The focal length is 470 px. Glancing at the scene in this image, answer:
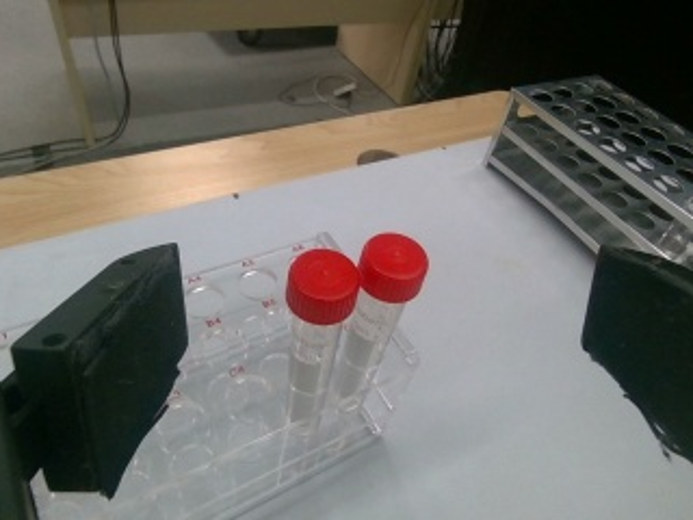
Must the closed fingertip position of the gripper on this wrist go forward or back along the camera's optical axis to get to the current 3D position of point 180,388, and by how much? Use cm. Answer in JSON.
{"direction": "forward", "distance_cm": 5.3}

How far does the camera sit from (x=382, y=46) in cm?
191.5

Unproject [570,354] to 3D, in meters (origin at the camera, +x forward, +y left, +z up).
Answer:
(0.292, -0.138, -0.058)

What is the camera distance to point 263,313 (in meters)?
0.192

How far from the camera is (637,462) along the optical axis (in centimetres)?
24.9

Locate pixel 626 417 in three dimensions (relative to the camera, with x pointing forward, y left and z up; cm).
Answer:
(26.7, -15.8, -8.9)

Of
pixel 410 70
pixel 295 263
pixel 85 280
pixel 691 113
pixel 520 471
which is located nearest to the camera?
pixel 295 263

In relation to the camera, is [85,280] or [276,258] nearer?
[276,258]

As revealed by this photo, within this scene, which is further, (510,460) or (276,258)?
(510,460)

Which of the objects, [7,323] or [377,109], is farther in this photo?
[377,109]

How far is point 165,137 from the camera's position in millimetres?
1550

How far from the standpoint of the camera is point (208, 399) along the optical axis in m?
0.163

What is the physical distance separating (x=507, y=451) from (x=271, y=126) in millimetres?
1601

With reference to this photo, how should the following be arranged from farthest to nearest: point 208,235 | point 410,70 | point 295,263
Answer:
point 410,70
point 208,235
point 295,263

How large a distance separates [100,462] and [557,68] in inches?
52.90

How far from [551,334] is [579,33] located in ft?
3.497

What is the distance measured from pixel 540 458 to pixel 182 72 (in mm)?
1995

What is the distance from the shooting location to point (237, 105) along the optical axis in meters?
1.761

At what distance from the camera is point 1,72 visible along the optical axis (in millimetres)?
1680

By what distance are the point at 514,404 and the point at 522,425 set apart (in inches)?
0.49

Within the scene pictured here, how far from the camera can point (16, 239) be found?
313mm

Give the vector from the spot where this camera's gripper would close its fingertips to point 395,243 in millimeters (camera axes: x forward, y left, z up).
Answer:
(36, -8, 7)

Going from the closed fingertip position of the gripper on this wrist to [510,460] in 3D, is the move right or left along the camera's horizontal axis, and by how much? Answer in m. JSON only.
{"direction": "right", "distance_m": 0.076}

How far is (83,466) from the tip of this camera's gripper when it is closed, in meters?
0.070

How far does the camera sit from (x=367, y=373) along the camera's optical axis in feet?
0.593

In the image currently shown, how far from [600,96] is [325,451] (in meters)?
0.351

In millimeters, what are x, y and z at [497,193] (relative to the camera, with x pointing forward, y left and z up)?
(397, -126, 55)
